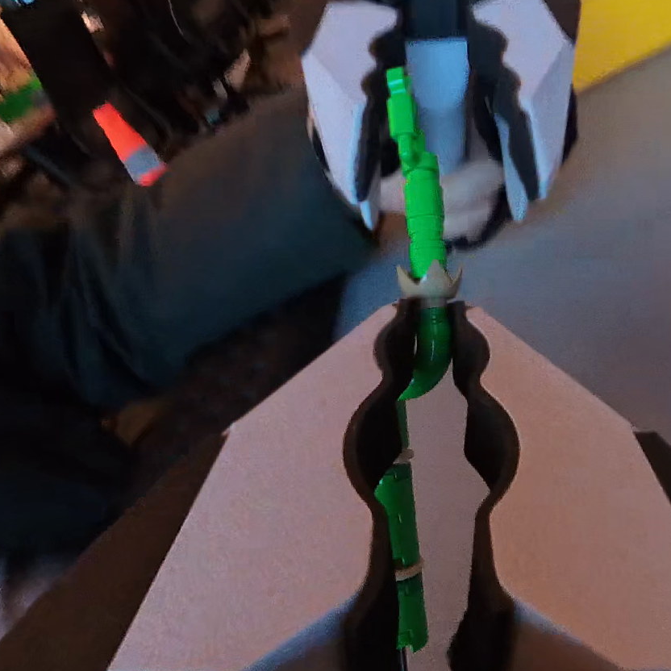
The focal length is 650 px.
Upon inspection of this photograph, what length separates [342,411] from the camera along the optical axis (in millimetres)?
101

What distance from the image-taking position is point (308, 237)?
1.174ft

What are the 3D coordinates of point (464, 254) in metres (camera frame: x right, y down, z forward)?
(0.072, -0.044, 0.350)

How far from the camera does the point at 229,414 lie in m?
0.34

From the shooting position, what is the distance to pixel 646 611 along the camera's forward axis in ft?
0.21

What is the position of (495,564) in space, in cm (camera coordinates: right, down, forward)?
(1.9, 2.7, 7.2)

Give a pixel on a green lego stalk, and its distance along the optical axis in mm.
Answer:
(410,519), 146 mm

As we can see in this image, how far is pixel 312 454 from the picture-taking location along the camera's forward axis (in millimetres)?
93

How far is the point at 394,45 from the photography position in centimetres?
21.4

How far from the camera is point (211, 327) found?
0.40 metres

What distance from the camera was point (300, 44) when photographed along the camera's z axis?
20.9 cm
